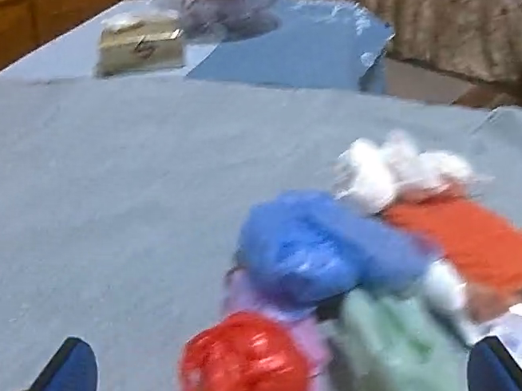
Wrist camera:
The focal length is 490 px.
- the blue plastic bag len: 90 mm
